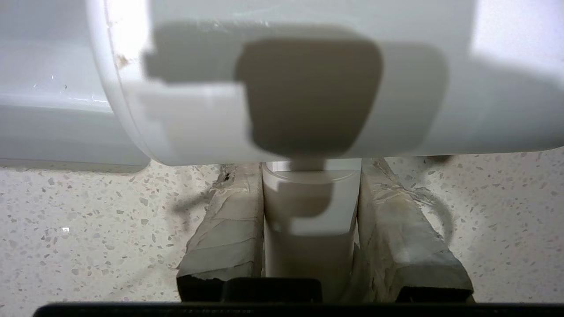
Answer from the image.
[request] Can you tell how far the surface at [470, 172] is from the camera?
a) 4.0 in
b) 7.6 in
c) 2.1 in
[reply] b
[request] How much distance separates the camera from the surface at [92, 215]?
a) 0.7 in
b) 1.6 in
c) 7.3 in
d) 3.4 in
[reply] c
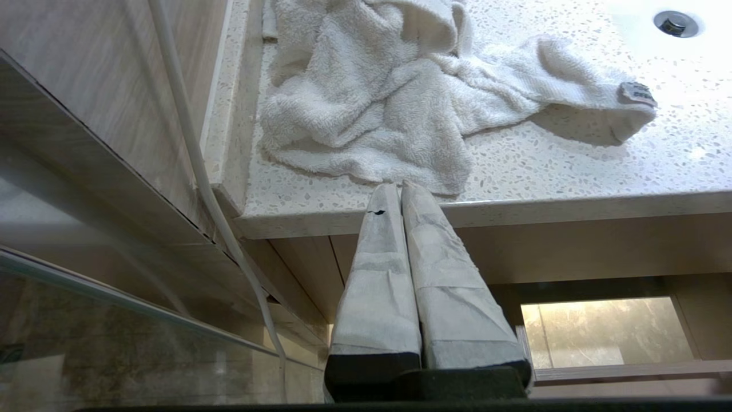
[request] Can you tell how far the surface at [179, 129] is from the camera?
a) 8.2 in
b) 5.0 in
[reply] a
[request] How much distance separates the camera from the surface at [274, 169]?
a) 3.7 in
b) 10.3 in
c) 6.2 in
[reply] b
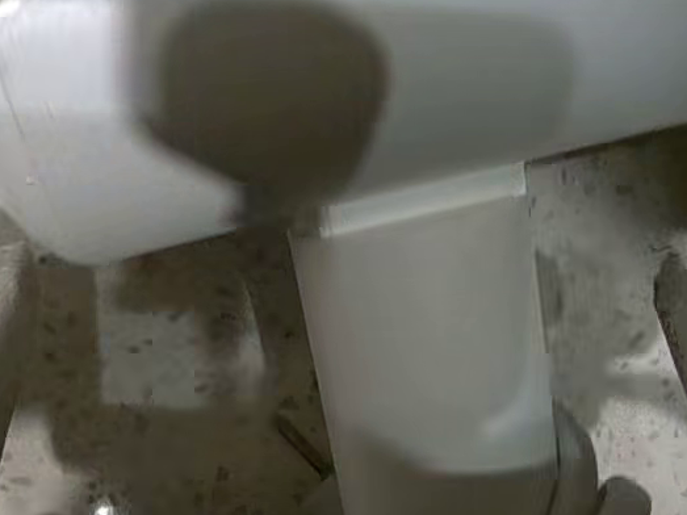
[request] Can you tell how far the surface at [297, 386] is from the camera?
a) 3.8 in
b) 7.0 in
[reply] b
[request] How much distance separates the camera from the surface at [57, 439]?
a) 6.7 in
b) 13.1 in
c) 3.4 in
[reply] a
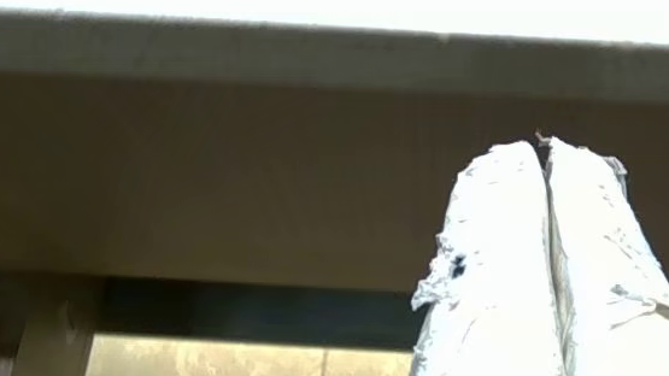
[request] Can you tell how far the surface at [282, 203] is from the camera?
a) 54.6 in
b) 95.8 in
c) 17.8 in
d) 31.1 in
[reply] c
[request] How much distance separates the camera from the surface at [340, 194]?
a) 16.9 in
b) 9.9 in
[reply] a
